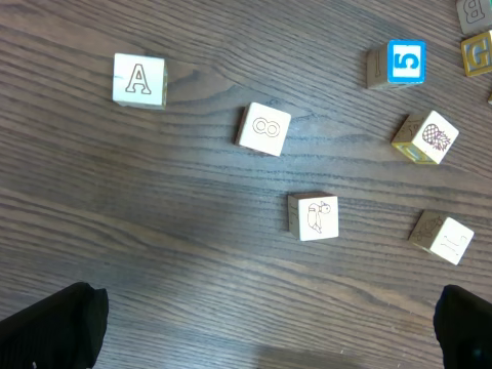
If the wrist camera were rolled a half turn about its viewing axis before the shot, which side of the white-faced cube at (140, 71) would the owl cube at (425, 137) appear on, right or left?
a) right b) left
b
When handing tools across in bottom-to-top image order, which of the owl cube at (425, 137) or the white-faced cube at (140, 71) passes over last?
a) the white-faced cube b) the owl cube
a
Which border of the image, right or left, is farther from the owl cube at (425, 137)?
a) right b) left
b
If this photo were rotated 180 degrees, which side would the white-faced cube at (140, 71) be on, left or right?
a) right b) left
a
